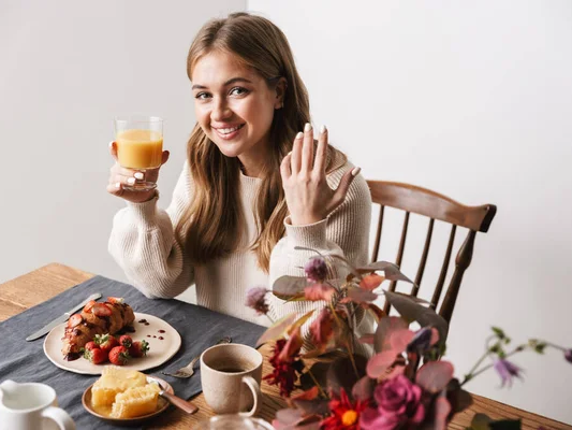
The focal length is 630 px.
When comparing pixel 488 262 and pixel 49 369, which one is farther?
pixel 488 262

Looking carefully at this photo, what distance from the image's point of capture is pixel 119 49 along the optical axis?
267cm

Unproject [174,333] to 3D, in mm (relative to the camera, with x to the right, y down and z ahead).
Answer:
(-226, 241, 1280)

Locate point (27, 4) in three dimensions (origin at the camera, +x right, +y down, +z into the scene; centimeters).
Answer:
(-101, -82, 245)

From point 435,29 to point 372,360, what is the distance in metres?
1.77

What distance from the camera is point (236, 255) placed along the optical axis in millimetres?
1663

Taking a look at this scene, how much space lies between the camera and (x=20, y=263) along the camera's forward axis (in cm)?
272

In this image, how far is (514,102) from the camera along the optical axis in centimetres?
210

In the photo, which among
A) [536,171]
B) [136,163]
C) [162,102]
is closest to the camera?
[136,163]

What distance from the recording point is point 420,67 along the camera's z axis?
2236 mm

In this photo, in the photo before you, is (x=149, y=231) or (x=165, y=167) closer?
(x=149, y=231)

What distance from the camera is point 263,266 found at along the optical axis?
1.60 metres

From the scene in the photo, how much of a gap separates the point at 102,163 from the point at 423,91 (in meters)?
1.41

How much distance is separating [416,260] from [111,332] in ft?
4.67

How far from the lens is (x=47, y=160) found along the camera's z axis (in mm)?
2642

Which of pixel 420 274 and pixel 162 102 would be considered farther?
pixel 162 102

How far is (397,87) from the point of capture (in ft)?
7.54

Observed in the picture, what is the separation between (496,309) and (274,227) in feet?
3.60

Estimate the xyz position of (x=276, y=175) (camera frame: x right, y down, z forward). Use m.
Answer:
(-0.02, -0.10, 1.62)

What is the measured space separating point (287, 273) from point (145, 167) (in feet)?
1.38

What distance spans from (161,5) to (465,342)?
185 cm

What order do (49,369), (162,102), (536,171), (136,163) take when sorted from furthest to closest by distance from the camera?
(162,102) > (536,171) > (136,163) > (49,369)

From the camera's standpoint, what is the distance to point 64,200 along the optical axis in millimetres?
2734
